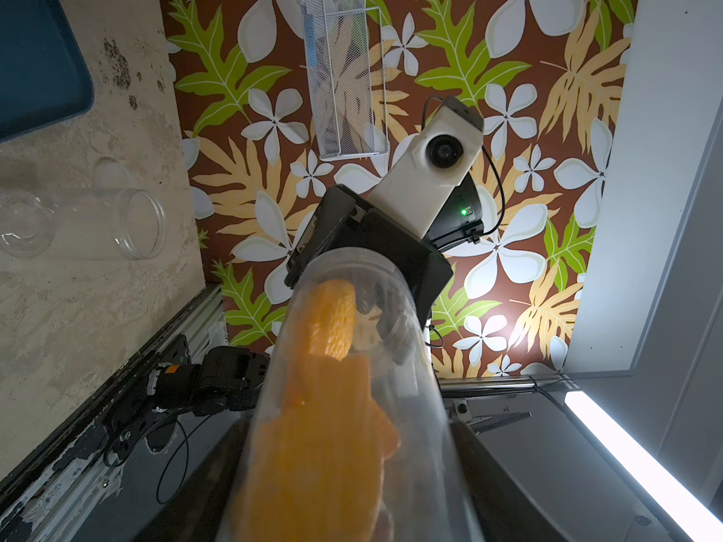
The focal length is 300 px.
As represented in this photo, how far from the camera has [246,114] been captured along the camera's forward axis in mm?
641

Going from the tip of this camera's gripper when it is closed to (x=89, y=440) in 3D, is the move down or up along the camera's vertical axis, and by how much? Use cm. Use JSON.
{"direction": "down", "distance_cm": 13.9}

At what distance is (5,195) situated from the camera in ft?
0.85

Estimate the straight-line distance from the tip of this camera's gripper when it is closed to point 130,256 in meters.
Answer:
0.28

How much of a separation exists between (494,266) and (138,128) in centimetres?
76.8

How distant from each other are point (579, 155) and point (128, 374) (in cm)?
95.2

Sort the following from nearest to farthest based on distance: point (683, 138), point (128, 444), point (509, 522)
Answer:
1. point (509, 522)
2. point (128, 444)
3. point (683, 138)

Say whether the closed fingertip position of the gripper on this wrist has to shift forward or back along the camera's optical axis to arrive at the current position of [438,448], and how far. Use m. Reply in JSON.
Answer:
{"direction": "back", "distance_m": 0.019}

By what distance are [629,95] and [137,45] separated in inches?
37.86

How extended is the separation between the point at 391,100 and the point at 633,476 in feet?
2.76

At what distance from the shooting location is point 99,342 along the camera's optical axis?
1.205ft

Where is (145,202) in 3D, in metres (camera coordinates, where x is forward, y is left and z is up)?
(0.281, 0.207, 0.062)

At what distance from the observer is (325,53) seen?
1.934 feet

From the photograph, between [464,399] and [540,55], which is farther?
[464,399]

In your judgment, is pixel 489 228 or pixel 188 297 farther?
pixel 489 228

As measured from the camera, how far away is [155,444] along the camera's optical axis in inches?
18.30

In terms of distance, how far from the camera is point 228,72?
2.019ft

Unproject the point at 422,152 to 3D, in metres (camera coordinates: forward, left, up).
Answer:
(0.191, -0.037, 0.069)

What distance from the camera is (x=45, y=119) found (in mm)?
293

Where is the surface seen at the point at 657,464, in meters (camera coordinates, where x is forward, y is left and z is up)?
(0.614, -0.570, -0.350)

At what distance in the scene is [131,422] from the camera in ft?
1.33

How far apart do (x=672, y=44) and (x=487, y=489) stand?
99.9 cm

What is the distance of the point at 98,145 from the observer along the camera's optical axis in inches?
14.54

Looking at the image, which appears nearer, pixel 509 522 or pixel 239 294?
pixel 509 522

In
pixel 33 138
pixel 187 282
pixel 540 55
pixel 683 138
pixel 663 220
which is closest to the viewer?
pixel 33 138

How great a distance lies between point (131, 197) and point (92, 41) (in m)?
0.27

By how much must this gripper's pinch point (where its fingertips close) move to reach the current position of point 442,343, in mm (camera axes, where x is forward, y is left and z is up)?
(728, -218, -132)
